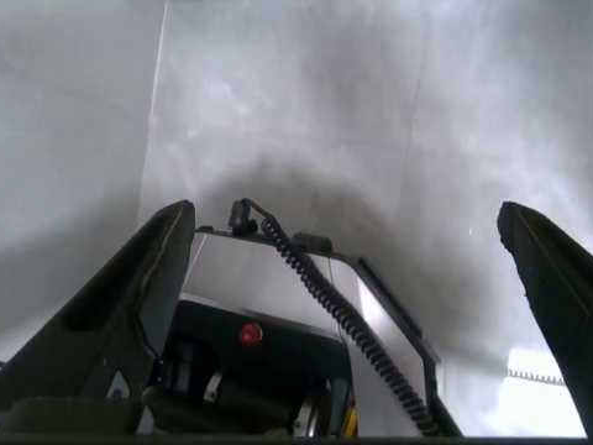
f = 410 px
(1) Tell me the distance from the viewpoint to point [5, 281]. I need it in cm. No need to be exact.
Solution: Somewhere near 68 cm.
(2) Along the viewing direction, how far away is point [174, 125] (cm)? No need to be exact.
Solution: 86 cm, roughly.
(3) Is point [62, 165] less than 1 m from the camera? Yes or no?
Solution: yes
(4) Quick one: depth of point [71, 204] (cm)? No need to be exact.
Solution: Point [71, 204] sits about 76 cm away.
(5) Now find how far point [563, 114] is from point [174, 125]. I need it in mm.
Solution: My estimate is 703 mm.
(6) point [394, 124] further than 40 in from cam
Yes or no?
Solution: no
